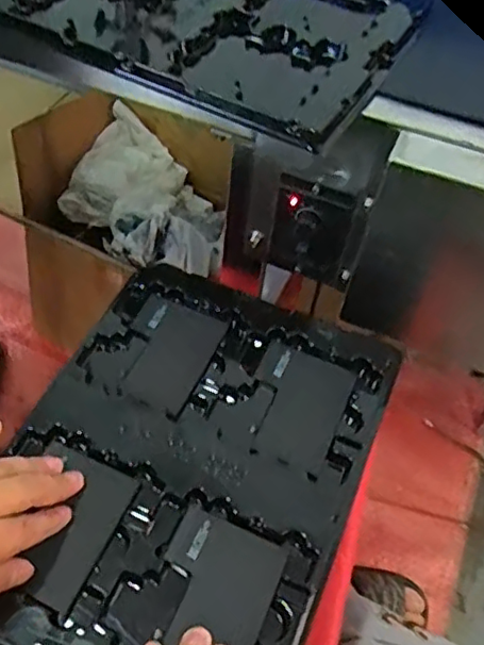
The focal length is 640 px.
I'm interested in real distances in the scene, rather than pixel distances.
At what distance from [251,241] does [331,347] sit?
139mm

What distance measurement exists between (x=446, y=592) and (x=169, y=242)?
0.69 meters

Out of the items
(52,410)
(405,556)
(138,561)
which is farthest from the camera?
(405,556)

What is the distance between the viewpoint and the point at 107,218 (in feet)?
3.40

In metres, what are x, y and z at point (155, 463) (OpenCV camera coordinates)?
(-0.056, 0.091, 0.408)

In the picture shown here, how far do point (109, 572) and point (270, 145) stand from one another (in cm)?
31.7

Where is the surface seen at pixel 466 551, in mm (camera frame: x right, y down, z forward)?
(356, 365, 1037)

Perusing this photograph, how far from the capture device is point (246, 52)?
49.4 centimetres

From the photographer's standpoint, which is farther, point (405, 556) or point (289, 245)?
point (405, 556)

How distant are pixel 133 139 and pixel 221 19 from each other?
653 millimetres

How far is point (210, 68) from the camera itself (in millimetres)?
502

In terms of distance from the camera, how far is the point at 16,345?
1.18 meters

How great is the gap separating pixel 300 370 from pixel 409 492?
2.272 ft

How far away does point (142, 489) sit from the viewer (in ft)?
1.32

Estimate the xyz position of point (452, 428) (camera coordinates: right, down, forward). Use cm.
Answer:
(37.5, 18.9, 116.5)

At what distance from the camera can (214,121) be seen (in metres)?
0.49

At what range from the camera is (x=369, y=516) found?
3.426ft

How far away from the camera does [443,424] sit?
3.851 ft

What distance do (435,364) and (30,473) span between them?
0.96m

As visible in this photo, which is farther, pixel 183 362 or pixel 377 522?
pixel 377 522

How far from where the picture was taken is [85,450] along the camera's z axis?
1.362 ft

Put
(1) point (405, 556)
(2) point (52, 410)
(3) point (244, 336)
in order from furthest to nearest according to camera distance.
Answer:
(1) point (405, 556) > (3) point (244, 336) > (2) point (52, 410)

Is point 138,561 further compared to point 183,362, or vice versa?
point 183,362
